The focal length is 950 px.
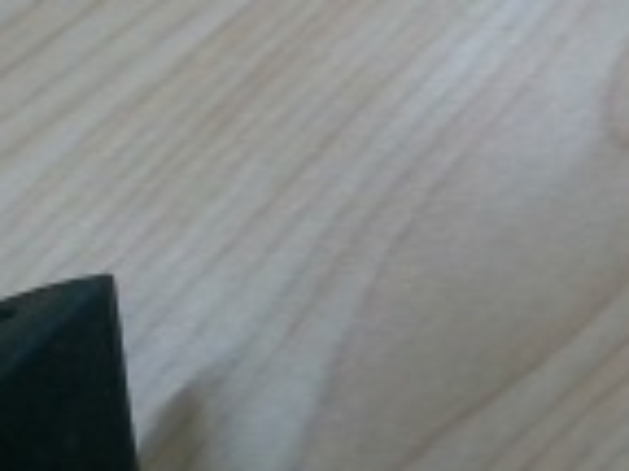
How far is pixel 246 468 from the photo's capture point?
0.099 m

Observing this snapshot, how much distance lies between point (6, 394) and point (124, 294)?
0.038 m

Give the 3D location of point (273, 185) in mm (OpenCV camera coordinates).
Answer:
(-4, -6, 113)

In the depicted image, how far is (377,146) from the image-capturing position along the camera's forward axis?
0.114 m

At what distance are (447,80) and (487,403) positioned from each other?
4.1 centimetres

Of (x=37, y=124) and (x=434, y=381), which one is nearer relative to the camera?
(x=434, y=381)

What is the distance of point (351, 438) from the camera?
9.8 centimetres

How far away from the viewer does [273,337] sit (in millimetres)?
105

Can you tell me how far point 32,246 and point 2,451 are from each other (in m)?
0.046

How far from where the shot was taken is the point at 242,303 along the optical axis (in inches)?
4.22

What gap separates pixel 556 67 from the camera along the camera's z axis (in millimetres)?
115

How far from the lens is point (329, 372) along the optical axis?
0.102 m

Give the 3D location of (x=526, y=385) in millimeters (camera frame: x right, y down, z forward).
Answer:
(23, 16, 98)

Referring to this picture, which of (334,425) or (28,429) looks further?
(334,425)

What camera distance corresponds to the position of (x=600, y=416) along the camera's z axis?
9.5 cm

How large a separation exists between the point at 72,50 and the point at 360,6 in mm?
36

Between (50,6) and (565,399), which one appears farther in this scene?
(50,6)

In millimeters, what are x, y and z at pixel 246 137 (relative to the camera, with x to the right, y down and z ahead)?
(-7, -12, 117)

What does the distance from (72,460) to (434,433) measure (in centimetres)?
3.6

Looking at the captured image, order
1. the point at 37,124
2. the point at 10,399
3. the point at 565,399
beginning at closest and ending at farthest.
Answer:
1. the point at 10,399
2. the point at 565,399
3. the point at 37,124

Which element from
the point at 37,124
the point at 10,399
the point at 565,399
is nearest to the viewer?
the point at 10,399

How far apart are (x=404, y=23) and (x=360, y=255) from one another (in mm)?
33

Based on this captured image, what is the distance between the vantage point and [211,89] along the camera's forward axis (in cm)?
12.1
